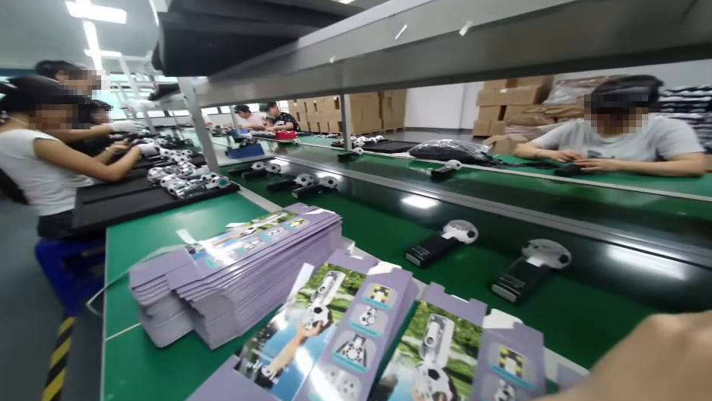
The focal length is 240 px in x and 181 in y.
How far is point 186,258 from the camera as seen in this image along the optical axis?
1.243 feet

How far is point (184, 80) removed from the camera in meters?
0.816

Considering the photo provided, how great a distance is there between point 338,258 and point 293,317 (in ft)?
0.431

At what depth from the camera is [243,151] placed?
139.8cm

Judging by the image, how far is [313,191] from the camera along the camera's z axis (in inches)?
32.13

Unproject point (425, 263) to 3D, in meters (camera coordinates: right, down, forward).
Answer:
(0.127, 0.149, 0.463)

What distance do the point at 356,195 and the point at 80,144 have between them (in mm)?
2236

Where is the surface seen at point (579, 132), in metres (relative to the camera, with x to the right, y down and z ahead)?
(1.068, -0.435, 1.127)

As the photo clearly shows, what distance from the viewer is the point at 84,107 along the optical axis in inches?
35.45

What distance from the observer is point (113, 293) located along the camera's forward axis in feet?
1.389

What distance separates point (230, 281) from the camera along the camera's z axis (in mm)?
327

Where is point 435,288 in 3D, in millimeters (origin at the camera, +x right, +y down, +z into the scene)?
(120, 174, 393)

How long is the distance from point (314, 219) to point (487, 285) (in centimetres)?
31.9

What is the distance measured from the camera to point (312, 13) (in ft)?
1.197

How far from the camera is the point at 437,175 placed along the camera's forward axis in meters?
0.983

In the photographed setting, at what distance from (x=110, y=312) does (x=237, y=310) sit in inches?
9.53
